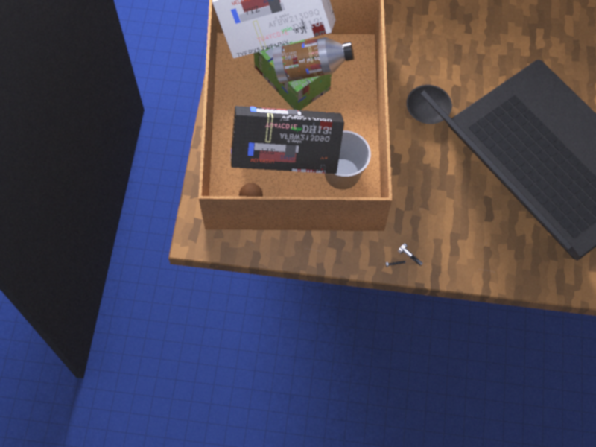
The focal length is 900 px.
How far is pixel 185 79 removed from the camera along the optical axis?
271.2 cm

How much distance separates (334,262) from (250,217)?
15.8cm

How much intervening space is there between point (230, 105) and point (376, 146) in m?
0.270

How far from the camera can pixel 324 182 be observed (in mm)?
1534

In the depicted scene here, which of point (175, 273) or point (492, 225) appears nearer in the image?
point (492, 225)

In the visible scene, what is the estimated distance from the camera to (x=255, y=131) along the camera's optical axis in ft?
4.550

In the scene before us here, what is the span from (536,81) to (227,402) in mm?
1174

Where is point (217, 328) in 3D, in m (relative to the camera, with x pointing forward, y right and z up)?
(2.394, -0.214, -0.281)

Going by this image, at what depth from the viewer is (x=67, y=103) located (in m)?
1.930

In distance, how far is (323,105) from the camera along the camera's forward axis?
5.238ft

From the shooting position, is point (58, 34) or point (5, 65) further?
point (58, 34)

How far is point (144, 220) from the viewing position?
2520mm

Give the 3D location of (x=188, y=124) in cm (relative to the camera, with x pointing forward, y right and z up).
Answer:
(264.8, -32.2, 29.2)

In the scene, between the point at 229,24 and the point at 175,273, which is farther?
the point at 175,273

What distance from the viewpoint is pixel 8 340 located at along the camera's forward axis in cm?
237.4

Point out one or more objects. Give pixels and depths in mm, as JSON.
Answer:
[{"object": "cup", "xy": [350, 161], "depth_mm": 1546}, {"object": "bolt", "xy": [409, 254], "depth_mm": 1471}]

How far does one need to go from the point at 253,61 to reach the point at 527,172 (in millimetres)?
527

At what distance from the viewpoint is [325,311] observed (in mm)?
2416
